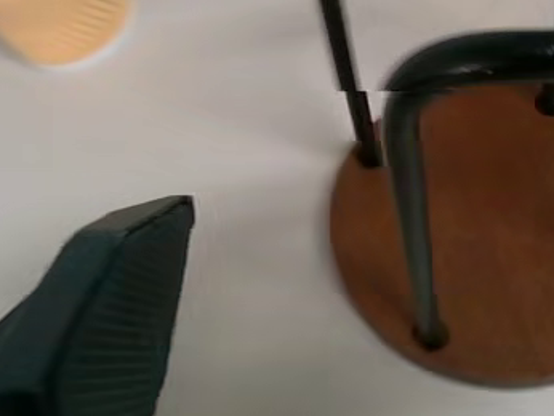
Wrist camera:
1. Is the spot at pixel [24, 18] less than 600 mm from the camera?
yes
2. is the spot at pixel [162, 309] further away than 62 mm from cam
yes
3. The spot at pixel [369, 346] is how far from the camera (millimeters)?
189
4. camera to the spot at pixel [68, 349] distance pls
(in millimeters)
65
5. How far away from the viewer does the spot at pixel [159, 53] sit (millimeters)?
269
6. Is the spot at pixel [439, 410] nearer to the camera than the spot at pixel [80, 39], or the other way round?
spot at pixel [439, 410]
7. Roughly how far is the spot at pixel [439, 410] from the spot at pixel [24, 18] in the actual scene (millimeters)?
208
